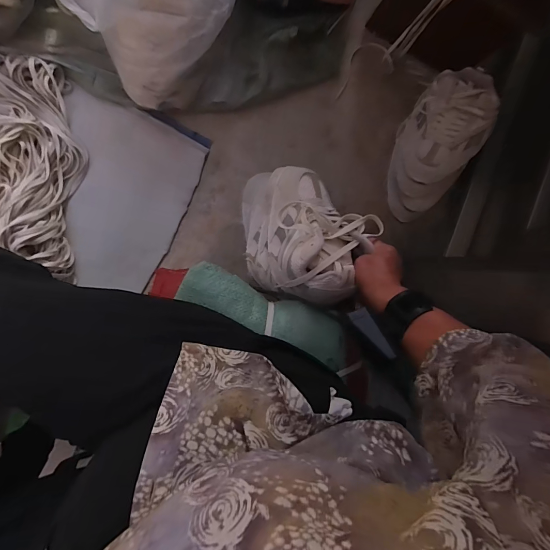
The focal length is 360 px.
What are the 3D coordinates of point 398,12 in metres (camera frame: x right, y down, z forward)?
(0.232, -0.495, 0.673)

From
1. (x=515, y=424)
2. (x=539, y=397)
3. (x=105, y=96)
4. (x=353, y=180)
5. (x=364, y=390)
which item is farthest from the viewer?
(x=353, y=180)

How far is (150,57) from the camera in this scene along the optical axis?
62.2 centimetres

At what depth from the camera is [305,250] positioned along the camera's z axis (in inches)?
17.41

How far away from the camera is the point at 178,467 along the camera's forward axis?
0.237m

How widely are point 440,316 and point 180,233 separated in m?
0.535

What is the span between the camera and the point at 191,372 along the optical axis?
0.295 m

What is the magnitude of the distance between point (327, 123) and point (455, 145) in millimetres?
273

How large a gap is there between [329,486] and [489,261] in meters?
0.734

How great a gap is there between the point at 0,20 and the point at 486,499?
3.153 feet

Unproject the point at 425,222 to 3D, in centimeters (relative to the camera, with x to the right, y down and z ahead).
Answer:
(37.1, -12.9, 88.2)

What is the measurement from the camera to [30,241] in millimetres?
626

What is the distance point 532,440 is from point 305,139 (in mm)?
729

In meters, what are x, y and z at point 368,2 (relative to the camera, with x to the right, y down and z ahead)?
(0.213, -0.622, 0.816)

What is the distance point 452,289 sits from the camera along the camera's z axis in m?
0.809

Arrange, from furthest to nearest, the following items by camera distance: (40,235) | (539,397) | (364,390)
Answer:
(40,235) → (364,390) → (539,397)

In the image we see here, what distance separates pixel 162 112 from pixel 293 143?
0.286m

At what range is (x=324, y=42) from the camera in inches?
30.84

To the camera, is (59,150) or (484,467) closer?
(484,467)

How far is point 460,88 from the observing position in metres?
0.688

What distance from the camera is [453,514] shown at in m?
0.139

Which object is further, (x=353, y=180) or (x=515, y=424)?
(x=353, y=180)
